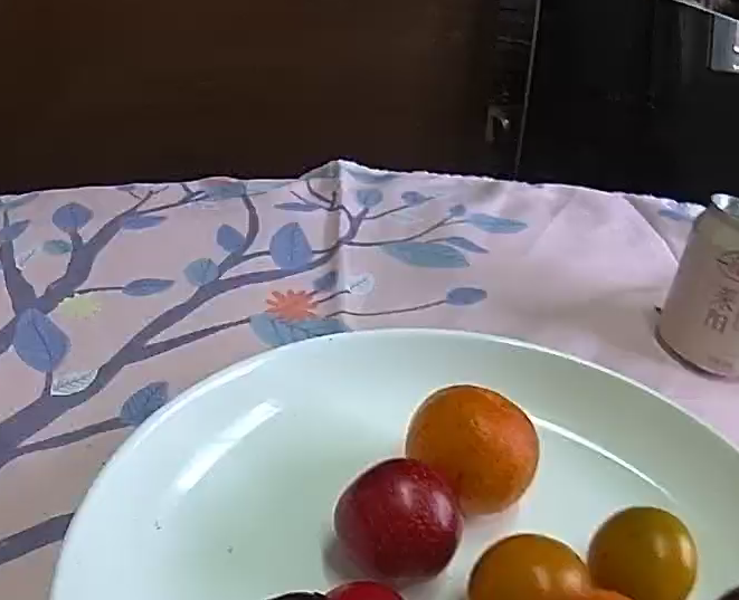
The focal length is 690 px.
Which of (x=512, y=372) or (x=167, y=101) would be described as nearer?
(x=512, y=372)

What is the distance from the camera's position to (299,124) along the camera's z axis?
1034 mm

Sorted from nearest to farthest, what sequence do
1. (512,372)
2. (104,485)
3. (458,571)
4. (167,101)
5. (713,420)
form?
(104,485) < (458,571) < (512,372) < (713,420) < (167,101)

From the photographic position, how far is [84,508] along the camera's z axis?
0.588 ft

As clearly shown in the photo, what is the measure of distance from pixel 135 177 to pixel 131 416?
32.46 inches

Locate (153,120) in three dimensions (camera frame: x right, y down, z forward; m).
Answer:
(-0.315, -0.283, 0.981)

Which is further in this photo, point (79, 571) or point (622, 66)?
point (622, 66)

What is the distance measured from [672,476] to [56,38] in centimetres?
98.9

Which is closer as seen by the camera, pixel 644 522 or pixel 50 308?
pixel 644 522

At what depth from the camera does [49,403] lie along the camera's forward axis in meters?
0.264

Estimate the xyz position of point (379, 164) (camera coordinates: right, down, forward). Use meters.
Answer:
(0.017, -0.219, 1.092)

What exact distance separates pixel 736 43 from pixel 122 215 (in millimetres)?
1022

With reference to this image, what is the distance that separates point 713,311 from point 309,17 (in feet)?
2.656

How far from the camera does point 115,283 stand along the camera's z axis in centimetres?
35.1

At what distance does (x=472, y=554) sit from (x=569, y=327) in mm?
182

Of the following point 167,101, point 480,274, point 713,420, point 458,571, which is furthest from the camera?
point 167,101

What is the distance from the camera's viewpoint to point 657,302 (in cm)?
41.5

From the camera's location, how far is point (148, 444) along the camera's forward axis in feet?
0.682

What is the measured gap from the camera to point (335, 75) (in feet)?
3.335

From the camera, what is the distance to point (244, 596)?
0.192m

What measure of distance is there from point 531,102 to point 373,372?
835mm

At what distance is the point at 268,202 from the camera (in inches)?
17.42

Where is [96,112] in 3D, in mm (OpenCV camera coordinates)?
(-397, -299, 955)
